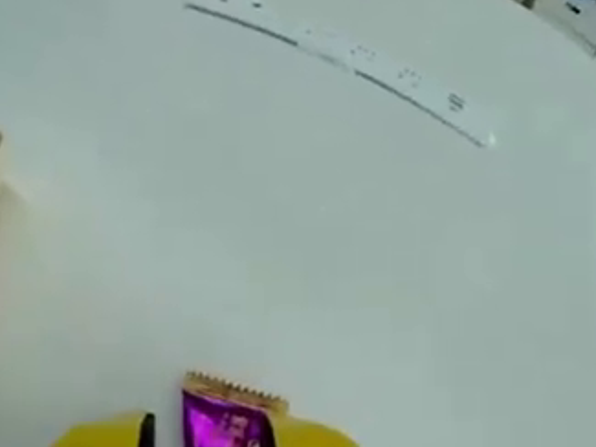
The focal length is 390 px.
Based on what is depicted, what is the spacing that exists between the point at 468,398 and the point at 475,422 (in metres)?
0.012

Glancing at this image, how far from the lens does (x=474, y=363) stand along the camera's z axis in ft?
0.554

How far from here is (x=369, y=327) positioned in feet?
0.557

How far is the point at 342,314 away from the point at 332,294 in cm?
1.0

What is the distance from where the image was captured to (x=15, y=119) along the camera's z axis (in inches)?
8.14

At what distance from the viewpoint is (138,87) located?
0.240 meters

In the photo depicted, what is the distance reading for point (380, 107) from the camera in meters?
0.267

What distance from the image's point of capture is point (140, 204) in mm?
185

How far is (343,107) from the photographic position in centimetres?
25.8

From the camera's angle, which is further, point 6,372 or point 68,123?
point 68,123

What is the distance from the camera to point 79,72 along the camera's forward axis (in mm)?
244

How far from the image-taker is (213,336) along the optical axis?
154 mm

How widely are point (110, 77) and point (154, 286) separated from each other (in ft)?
0.565

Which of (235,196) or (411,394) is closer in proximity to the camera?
(411,394)

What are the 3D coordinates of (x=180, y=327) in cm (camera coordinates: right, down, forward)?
(-4.8, 4.4, 15.3)

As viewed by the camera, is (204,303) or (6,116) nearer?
(204,303)

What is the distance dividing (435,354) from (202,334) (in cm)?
10.8

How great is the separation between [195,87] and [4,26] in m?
0.263

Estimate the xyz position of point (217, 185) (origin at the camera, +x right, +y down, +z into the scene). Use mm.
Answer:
(-42, -20, 200)

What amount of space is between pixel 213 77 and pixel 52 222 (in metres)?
0.150

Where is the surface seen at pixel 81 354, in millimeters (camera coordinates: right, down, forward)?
(-88, 55, 136)

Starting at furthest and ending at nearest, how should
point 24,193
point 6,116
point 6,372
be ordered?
point 6,116
point 24,193
point 6,372

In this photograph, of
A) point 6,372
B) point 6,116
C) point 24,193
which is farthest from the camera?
point 6,116
